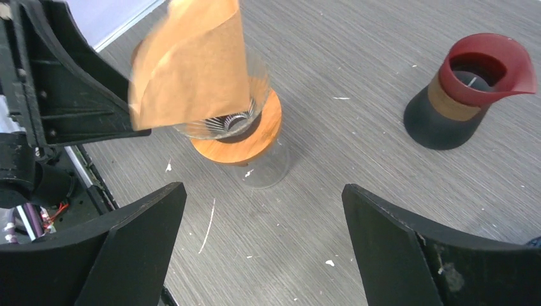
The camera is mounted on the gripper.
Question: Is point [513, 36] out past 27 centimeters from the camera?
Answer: Yep

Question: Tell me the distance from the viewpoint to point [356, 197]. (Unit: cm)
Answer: Roughly 12.9 centimeters.

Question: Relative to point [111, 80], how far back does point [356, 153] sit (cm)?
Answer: 9.2 centimeters farther.

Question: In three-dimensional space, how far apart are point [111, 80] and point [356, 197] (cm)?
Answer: About 29.3 centimeters apart.

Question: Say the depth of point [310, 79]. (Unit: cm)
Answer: Around 44.9 centimeters.

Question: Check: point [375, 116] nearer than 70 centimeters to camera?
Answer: Yep

